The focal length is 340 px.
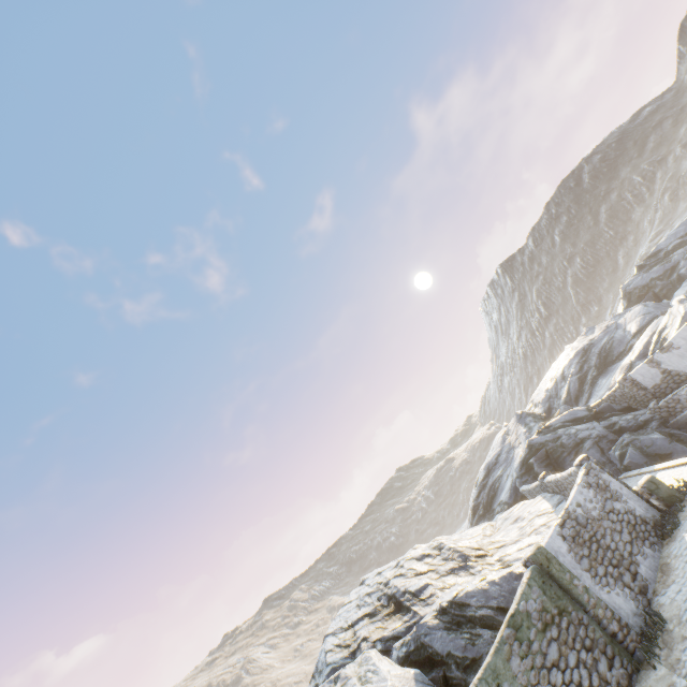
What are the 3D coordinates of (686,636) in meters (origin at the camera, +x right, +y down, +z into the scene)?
(8.55, 7.29, 8.56)

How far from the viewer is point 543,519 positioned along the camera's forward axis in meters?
17.8

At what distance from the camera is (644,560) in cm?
1149

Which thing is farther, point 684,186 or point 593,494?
point 684,186

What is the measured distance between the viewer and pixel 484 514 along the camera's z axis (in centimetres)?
3144

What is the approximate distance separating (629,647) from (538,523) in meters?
8.81

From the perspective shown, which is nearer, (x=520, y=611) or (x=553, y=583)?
(x=520, y=611)

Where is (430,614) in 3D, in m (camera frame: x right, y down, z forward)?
(3.16, 9.78, 12.40)

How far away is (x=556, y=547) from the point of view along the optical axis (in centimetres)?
1114

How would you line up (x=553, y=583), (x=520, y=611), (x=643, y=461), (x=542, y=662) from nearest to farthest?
1. (x=542, y=662)
2. (x=520, y=611)
3. (x=553, y=583)
4. (x=643, y=461)

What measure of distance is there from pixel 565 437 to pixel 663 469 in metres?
6.92

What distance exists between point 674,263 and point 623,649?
126 ft

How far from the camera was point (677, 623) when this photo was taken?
357 inches

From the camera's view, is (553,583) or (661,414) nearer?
(553,583)

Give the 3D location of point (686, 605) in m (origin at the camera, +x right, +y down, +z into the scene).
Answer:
(9.24, 7.07, 9.26)

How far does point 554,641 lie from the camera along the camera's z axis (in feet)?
29.9

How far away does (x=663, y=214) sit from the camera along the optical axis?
240ft

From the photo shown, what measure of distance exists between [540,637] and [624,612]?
3.16 m

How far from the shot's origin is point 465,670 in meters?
10.6

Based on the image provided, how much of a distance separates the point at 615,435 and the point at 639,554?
12.6 m

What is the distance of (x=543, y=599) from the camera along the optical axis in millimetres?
9836

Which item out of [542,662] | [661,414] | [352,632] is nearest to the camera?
[542,662]

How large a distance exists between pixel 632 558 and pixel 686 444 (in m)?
12.1
